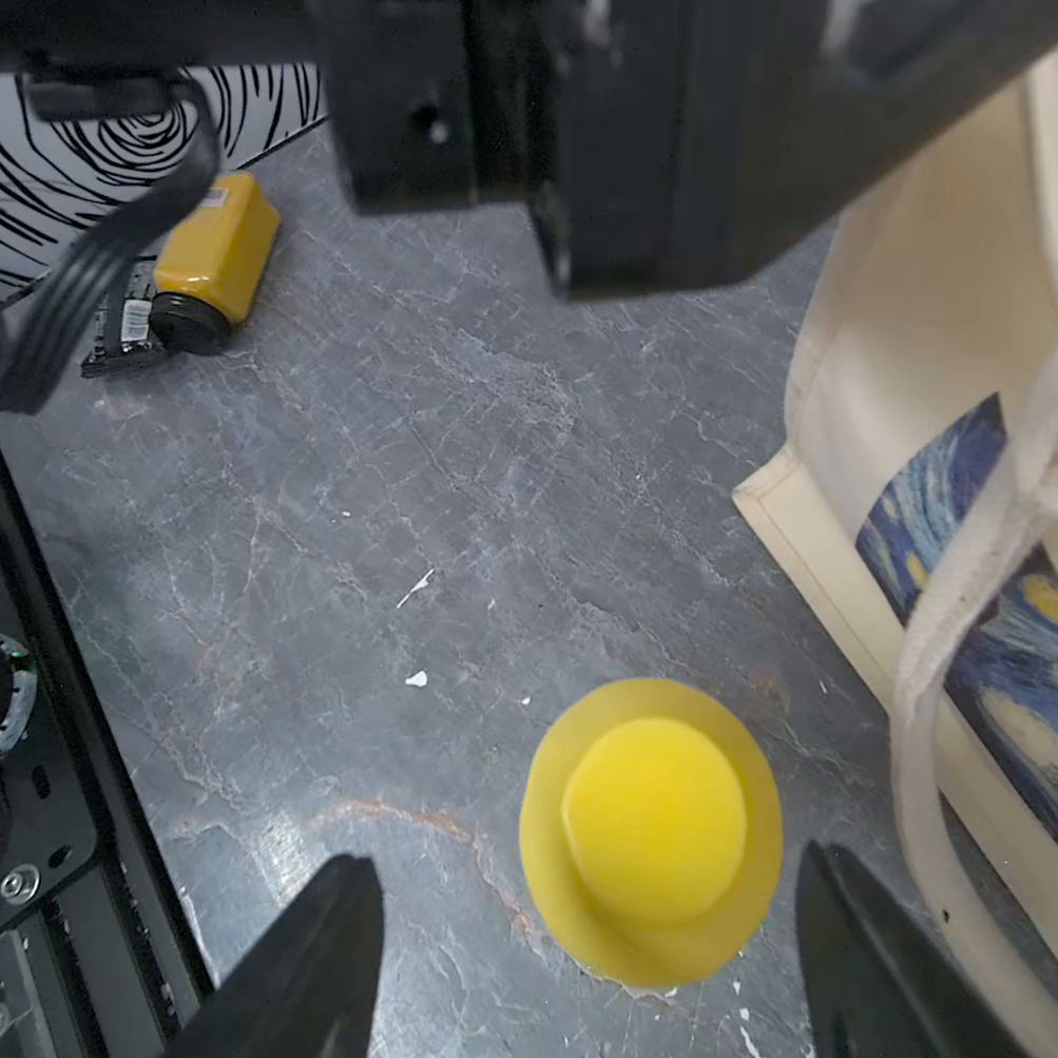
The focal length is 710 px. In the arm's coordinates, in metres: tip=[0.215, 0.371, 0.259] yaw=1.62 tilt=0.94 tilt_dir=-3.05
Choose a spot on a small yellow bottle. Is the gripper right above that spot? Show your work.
Small yellow bottle: pixel (654, 824)
Where the gripper would land: (594, 881)
Gap right in the image ~ 0.008 m
Gap up in the image ~ 0.007 m
Image right, in the arm's axes = (cos(yaw), sin(yaw)) = (cos(1.62), sin(1.62)) = (-0.049, 0.999)
Image up, in the arm's axes = (-sin(yaw), cos(yaw)) = (-0.999, -0.049)
Move = gap right * image right + gap up * image up = 0.008 * (-0.049, 0.999) + 0.007 * (-0.999, -0.049) = (-0.007, 0.008) m
Goal = tip + move = (0.215, 0.371) + (-0.007, 0.008) = (0.208, 0.379) m
Length of the move = sqrt((-0.007)**2 + 0.008**2) = 0.011 m
Lined up (within 0.02 m)? 0.011 < 0.02, so yes
